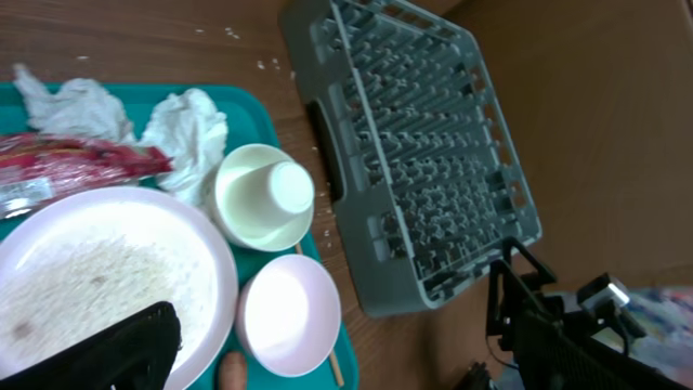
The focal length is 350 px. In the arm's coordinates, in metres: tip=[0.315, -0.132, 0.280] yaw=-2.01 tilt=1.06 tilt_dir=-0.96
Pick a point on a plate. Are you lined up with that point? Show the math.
Plate: at (119, 249)
Where the gripper would land if lowered vertically: (117, 334)
Error right in the picture ≈ -0.014 m
Error up in the picture ≈ 0.070 m
Picture right, in the arm's axes = (cos(yaw), sin(yaw)) = (cos(-2.01), sin(-2.01)) = (-0.425, -0.905)
Picture up, in the arm's axes = (-sin(yaw), cos(yaw)) = (0.905, -0.425)
Move = error right × picture right + error up × picture up = -0.014 × (-0.425, -0.905) + 0.070 × (0.905, -0.425) = (0.069, -0.017) m
Goal = tip + move = (0.315, -0.132) + (0.069, -0.017) = (0.384, -0.149) m
Length of the move = √(0.069² + (-0.017)²) = 0.071 m
Lined up (within 0.02 m)? 0.071 ≥ 0.02, so no
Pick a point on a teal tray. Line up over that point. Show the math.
Teal tray: at (251, 130)
Where the gripper would land if lowered vertically: (117, 334)
Error right in the picture ≈ 0.094 m
Error up in the picture ≈ 0.242 m
Picture right, in the arm's axes = (cos(yaw), sin(yaw)) = (cos(-2.01), sin(-2.01)) = (-0.425, -0.905)
Picture up, in the arm's axes = (-sin(yaw), cos(yaw)) = (0.905, -0.425)
Move = error right × picture right + error up × picture up = 0.094 × (-0.425, -0.905) + 0.242 × (0.905, -0.425) = (0.179, -0.188) m
Goal = tip + move = (0.315, -0.132) + (0.179, -0.188) = (0.494, -0.320) m
Length of the move = √(0.179² + (-0.188)²) = 0.260 m
Lined up to begin with (within 0.02 m)? 0.260 ≥ 0.02, so no
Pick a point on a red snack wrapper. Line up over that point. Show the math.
Red snack wrapper: at (54, 166)
Where the gripper would land if lowered vertically: (117, 334)
Error right in the picture ≈ -0.075 m
Error up in the picture ≈ 0.120 m
Picture right, in the arm's axes = (cos(yaw), sin(yaw)) = (cos(-2.01), sin(-2.01)) = (-0.425, -0.905)
Picture up, in the arm's axes = (-sin(yaw), cos(yaw)) = (0.905, -0.425)
Move = error right × picture right + error up × picture up = -0.075 × (-0.425, -0.905) + 0.120 × (0.905, -0.425) = (0.140, 0.017) m
Goal = tip + move = (0.315, -0.132) + (0.140, 0.017) = (0.455, -0.115) m
Length of the move = √(0.140² + 0.017²) = 0.141 m
Lined up to begin with (within 0.02 m)? 0.141 ≥ 0.02, so no
